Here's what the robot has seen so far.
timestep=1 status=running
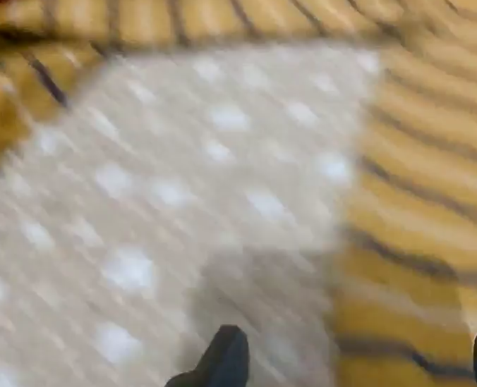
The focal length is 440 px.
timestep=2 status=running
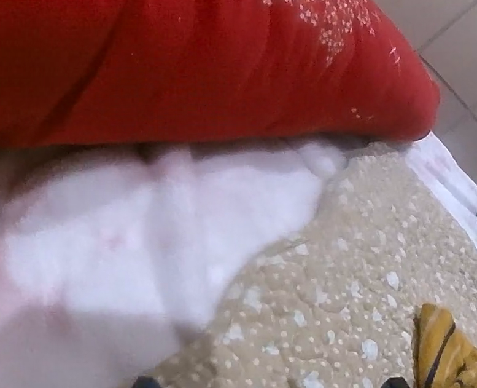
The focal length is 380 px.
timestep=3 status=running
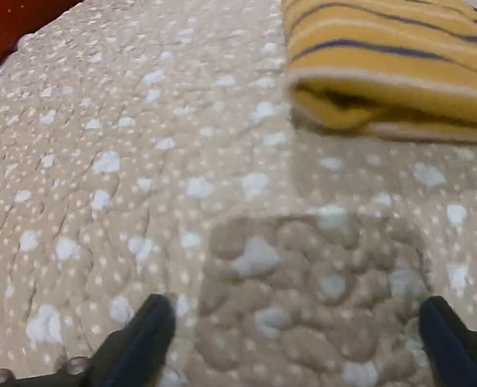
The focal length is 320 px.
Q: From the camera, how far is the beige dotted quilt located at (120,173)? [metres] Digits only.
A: 0.168
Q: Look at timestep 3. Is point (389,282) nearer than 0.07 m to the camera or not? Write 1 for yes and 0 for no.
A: 0
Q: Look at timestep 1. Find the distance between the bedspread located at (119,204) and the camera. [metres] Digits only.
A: 0.191
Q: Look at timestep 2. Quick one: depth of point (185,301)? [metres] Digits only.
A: 0.171
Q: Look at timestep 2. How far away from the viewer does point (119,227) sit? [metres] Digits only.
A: 0.181
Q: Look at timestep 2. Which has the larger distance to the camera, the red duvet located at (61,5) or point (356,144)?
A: point (356,144)
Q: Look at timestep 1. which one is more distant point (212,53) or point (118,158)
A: point (212,53)
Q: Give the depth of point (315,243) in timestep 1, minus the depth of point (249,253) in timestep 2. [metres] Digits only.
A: -0.044
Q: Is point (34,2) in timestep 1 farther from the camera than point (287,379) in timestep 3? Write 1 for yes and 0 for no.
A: 1
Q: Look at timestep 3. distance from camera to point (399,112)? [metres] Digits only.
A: 0.150
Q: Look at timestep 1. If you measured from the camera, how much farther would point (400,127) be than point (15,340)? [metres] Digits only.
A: 0.064
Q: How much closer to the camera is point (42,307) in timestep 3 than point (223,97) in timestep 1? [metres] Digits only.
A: 0.124
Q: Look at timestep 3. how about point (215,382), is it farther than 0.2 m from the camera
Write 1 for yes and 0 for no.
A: 0
